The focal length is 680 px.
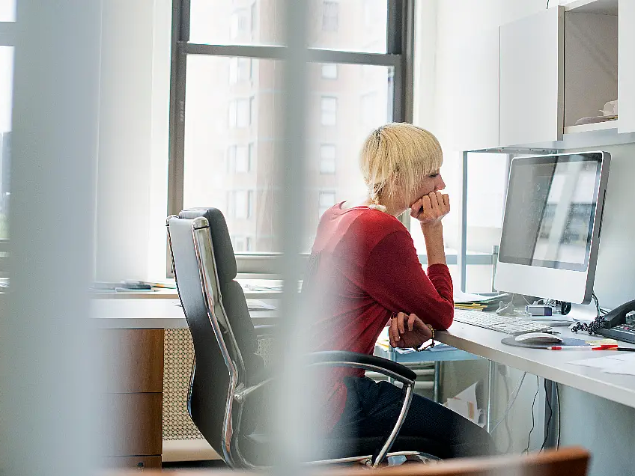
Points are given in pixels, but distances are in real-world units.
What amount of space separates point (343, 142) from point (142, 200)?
0.25 ft

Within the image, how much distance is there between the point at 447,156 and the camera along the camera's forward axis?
9.27 feet

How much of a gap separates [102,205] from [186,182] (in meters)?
2.34

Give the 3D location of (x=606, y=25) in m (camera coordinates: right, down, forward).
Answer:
(0.84, -0.62, 1.97)

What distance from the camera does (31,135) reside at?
22cm

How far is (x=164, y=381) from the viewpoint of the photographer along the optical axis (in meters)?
2.54

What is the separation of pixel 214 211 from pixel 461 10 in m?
1.74

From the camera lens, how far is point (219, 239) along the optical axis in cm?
136

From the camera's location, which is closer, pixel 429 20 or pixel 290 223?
pixel 290 223

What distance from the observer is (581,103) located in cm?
193

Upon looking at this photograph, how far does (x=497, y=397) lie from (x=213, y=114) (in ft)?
7.99

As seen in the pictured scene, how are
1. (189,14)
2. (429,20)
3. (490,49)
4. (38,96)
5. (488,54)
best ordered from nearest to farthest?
(38,96)
(189,14)
(490,49)
(488,54)
(429,20)

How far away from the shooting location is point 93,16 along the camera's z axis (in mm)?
225

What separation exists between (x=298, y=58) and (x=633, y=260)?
6.61 ft

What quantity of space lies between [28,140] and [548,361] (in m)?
1.27

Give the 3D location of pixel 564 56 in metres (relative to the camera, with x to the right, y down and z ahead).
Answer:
(0.70, -0.51, 1.92)

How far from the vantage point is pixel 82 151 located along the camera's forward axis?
22cm

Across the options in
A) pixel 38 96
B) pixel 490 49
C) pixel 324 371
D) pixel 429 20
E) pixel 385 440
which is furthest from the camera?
pixel 429 20

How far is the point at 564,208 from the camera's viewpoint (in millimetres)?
1874

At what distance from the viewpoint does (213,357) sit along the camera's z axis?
5.04 ft

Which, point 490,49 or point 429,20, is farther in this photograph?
point 429,20

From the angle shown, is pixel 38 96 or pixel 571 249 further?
pixel 571 249

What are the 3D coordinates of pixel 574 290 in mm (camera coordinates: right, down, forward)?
(677, 137, 1788)
